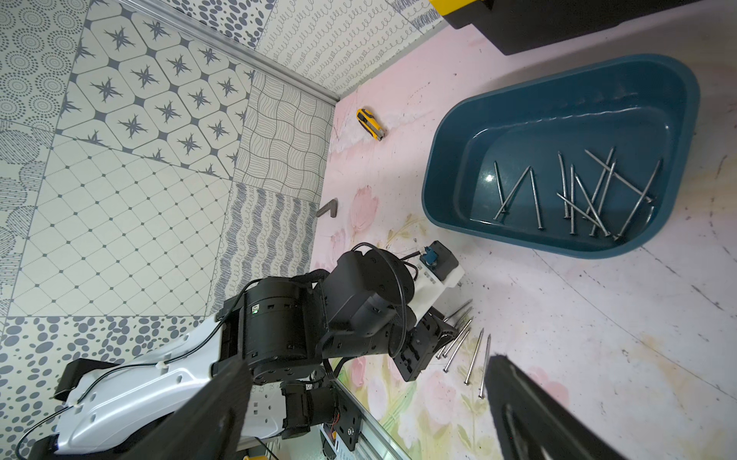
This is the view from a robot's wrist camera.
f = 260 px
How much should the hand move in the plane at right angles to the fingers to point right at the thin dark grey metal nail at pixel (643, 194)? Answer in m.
0.252 m to the right; 0.006 m up

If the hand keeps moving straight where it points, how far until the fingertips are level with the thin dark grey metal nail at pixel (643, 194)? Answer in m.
0.161 m

